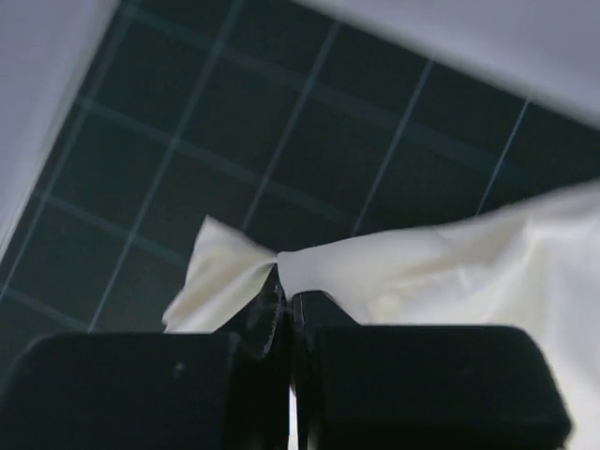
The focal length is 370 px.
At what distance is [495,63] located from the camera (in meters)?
0.358

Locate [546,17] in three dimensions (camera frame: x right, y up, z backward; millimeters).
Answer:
(204, 174, -302)

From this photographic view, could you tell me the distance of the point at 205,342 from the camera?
34mm

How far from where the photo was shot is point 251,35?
0.372m

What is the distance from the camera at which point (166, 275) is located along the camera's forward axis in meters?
0.377

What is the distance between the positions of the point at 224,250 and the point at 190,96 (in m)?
0.162

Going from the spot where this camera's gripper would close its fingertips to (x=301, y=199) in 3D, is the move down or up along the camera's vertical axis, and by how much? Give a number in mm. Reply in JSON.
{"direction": "up", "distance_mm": 46}

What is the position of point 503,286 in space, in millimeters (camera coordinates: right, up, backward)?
(186, -54, -335)

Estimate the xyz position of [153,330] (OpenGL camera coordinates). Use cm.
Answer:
(-15.2, -10.7, -37.7)

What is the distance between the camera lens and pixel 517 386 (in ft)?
0.103

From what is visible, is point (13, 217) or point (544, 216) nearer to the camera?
point (544, 216)

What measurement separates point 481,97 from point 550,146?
0.082 metres

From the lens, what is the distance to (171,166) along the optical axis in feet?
1.236

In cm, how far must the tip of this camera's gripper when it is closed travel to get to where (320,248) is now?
19.7

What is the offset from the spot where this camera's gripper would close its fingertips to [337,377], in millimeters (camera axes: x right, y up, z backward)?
(7, 5, 116)

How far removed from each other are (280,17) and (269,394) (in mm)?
397

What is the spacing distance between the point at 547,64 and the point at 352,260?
26.7 cm

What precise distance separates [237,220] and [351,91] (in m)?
0.172

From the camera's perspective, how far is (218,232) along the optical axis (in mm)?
372

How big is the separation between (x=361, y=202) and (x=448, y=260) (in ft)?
0.318

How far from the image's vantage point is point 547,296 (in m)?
0.338

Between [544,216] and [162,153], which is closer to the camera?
[544,216]

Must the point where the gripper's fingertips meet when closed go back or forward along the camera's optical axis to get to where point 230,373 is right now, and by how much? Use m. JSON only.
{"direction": "back", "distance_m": 0.116}

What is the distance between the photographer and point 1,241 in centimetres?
38.8
